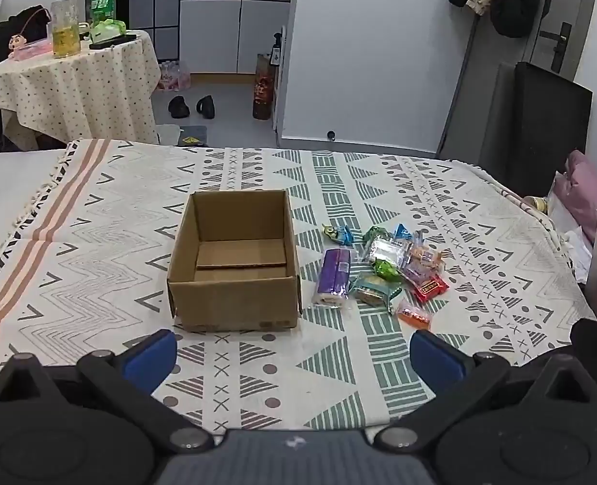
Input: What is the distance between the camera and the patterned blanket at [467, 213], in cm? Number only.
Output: 73.3
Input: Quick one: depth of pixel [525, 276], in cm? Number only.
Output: 59.1
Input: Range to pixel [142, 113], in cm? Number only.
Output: 99.6
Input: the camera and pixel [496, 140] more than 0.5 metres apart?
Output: Yes
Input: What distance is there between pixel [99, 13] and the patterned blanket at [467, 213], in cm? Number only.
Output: 119.7
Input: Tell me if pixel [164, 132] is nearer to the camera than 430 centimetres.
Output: Yes
